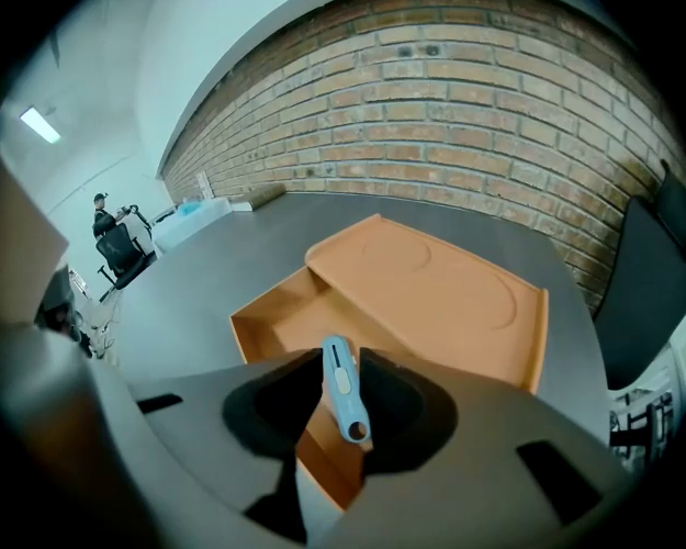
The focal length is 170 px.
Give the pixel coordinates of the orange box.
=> (452,287)
